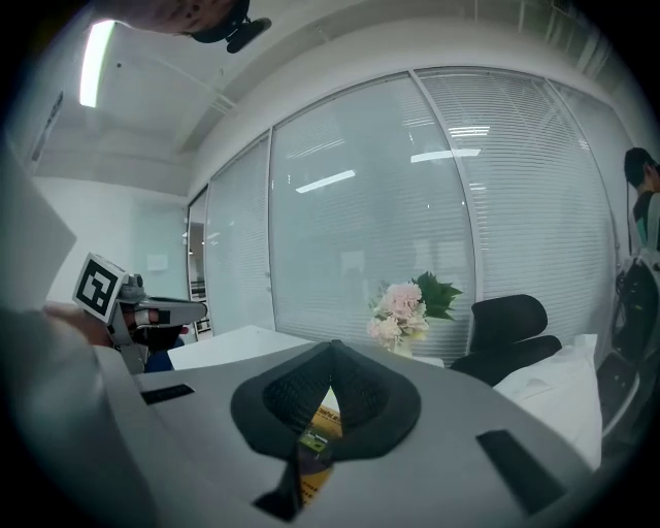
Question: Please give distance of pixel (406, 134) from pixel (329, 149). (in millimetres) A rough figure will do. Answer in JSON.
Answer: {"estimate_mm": 407}

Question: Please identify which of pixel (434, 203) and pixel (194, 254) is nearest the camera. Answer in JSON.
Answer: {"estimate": "pixel (434, 203)"}

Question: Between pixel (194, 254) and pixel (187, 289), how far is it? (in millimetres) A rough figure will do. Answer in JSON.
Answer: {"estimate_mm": 503}

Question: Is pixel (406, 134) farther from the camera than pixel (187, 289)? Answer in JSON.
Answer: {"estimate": false}

